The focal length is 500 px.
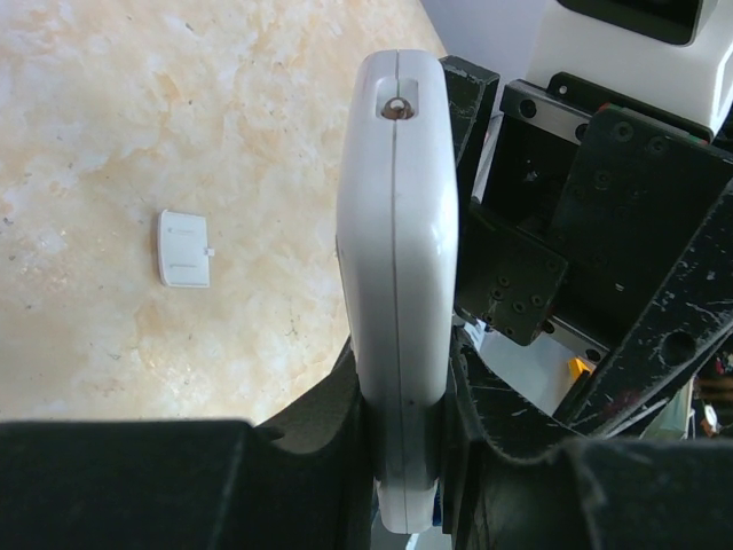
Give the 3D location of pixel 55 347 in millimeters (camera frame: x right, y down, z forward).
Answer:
(-163, 38, 276)

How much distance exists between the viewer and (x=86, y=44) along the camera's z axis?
1.040ft

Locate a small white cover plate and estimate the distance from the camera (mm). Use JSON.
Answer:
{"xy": [184, 248], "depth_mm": 340}

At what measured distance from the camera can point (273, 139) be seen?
0.41 metres

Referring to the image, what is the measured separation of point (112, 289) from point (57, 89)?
0.12m

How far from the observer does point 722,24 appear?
11.5 cm

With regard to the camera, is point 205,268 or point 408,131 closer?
point 408,131

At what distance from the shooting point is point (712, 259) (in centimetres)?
11.3

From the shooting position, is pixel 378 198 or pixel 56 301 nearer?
pixel 378 198

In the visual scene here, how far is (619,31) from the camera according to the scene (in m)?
0.13

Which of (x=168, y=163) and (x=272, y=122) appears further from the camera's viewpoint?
(x=272, y=122)

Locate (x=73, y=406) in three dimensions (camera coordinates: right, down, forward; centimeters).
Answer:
(-15.4, 7.0, 27.7)

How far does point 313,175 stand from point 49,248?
8.49 inches

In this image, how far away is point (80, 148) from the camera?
11.94 inches

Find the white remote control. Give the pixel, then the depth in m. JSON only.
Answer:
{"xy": [396, 251], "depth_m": 0.066}

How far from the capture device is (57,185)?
0.955ft

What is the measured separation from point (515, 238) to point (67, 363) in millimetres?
244

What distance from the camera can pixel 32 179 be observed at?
28.2cm

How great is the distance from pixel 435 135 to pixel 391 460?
0.07m
